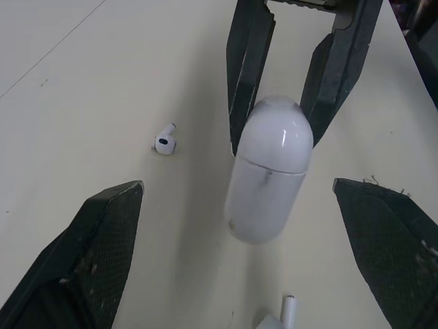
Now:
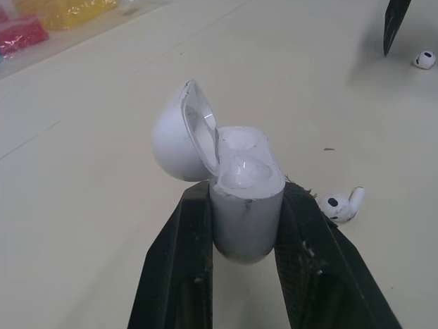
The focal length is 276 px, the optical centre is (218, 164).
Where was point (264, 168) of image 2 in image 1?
moved
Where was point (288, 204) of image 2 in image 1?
on the gripper
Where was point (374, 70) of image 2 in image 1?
hidden
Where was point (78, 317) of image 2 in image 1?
out of view
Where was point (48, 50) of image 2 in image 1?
out of view
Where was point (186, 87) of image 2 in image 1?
moved
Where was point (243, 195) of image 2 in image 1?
moved
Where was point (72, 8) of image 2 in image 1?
out of view
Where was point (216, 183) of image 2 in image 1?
moved
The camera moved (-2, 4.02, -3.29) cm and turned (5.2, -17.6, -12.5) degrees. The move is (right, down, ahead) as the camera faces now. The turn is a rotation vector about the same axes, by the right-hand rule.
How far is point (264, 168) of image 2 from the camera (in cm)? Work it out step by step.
In image 1: it moved, so can't triangulate
Depth by eye ≈ 7.8 cm
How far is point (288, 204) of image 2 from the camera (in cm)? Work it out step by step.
In image 1: it moves with the camera, so can't triangulate
Depth by eye ≈ 7.2 cm
